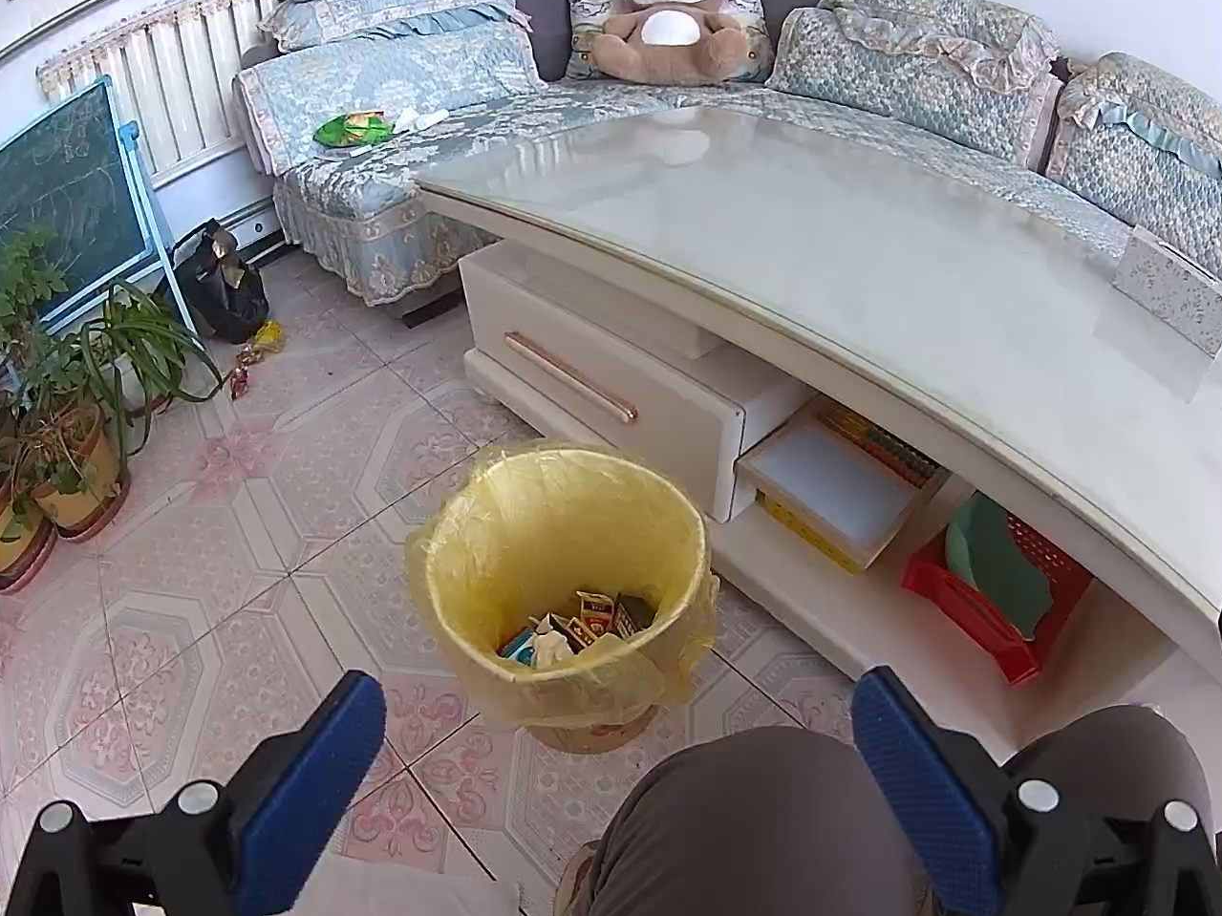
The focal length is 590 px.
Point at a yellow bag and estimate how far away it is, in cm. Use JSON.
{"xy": [565, 572], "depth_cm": 71.0}
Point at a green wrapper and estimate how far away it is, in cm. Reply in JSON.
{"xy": [348, 129], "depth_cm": 113.0}
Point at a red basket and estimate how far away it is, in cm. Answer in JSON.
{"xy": [996, 591], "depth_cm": 56.1}
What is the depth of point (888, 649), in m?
0.640
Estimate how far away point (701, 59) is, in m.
1.420
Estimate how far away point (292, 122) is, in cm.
115.6
